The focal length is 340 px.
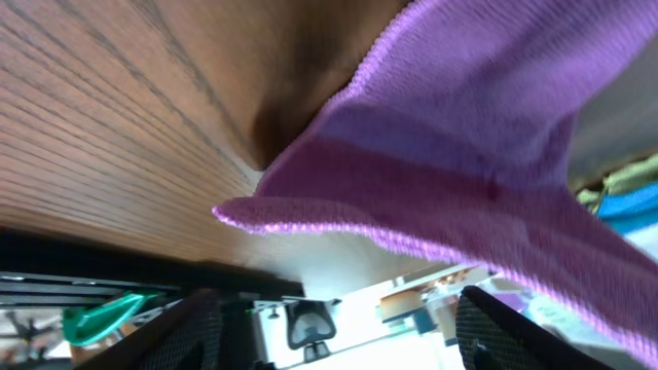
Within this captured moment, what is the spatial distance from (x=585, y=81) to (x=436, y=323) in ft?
5.42

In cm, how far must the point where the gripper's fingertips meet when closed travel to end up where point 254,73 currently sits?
8.0

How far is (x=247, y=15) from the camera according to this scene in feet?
0.31

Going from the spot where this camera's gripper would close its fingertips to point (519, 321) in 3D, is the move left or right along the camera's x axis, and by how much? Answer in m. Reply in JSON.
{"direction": "right", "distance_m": 0.041}

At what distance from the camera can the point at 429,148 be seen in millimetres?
176

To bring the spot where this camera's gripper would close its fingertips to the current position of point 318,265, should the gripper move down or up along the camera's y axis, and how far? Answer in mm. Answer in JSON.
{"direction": "down", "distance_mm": 72}

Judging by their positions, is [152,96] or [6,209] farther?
[6,209]

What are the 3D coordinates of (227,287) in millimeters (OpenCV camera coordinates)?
(-103, 100, 329)

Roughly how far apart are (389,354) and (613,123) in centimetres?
325.3

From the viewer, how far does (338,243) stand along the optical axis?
357mm

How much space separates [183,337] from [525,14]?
15.3cm

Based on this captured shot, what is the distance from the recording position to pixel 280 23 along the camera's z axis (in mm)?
101

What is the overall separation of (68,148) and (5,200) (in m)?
0.05

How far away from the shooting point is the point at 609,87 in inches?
8.22

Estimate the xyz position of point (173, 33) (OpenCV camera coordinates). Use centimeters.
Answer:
(-4.5, -4.3, 9.4)

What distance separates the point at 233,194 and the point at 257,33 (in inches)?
4.32

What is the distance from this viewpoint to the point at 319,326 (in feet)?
10.77

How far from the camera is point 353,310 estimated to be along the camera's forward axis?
333.1 cm

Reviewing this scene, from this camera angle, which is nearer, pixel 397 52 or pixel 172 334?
pixel 172 334

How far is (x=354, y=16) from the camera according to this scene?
0.11 meters

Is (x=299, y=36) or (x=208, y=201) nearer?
(x=299, y=36)

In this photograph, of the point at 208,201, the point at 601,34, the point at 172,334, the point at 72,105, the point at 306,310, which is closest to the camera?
the point at 172,334

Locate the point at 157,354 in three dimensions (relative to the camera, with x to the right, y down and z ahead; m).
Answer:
(-0.039, 0.038, 0.074)

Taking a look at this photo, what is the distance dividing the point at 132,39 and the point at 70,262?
0.508 feet

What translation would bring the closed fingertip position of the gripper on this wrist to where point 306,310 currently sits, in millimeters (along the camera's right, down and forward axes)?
(-251, 1228, 3265)

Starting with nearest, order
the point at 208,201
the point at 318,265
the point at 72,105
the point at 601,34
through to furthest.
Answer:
the point at 72,105 < the point at 601,34 < the point at 208,201 < the point at 318,265

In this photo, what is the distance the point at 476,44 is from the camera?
128 millimetres
